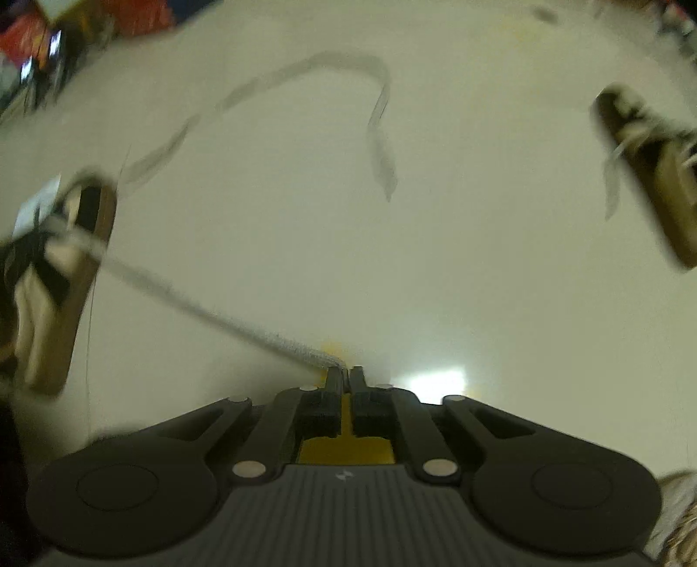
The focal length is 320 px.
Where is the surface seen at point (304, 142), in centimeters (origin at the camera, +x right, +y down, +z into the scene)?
(-3.6, -14.2, 27.7)

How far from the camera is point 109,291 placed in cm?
24.1

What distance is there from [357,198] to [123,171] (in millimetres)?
280

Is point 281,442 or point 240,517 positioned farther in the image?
point 281,442

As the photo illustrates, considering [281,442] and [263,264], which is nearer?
[281,442]

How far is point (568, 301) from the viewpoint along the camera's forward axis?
20.7 centimetres

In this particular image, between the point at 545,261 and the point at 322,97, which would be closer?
the point at 545,261

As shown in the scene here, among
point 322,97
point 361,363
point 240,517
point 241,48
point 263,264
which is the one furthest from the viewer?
point 241,48

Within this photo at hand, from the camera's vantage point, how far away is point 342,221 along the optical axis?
243mm

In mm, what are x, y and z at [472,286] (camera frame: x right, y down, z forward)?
(92, -6, 218)

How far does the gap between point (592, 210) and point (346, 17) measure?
1.519ft

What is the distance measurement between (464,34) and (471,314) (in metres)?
0.446

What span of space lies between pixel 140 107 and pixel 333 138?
323 millimetres

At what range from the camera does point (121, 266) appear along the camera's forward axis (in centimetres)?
24.9

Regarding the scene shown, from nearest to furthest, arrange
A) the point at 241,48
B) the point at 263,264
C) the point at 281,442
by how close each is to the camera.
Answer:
the point at 281,442 → the point at 263,264 → the point at 241,48

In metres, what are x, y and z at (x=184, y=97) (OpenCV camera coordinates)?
(-0.210, -0.261, 0.334)

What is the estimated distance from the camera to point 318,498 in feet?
0.158

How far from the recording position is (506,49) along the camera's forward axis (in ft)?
1.094

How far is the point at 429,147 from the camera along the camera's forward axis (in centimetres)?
26.5

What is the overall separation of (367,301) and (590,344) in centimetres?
17.9

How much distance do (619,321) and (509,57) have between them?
0.385m

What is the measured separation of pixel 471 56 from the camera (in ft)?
1.059

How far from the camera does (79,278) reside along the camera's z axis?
230 mm
